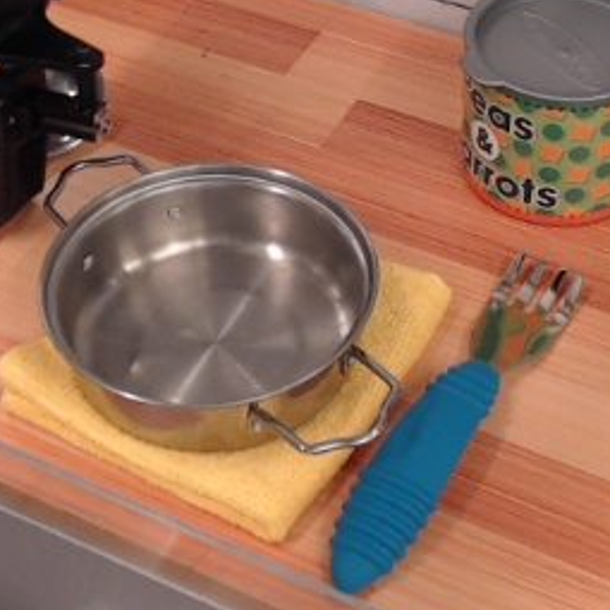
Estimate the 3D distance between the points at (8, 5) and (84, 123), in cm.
4.6
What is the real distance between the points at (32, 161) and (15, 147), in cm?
3.0
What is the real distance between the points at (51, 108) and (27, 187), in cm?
4.4
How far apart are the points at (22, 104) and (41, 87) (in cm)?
1.1
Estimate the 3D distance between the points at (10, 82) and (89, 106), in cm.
2.7
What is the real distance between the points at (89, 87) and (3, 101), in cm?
2.8
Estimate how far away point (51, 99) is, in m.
0.469
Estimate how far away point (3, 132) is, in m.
0.466
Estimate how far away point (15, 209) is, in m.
0.486
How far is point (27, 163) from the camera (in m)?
0.496
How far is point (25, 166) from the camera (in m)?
0.495
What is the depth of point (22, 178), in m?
0.495
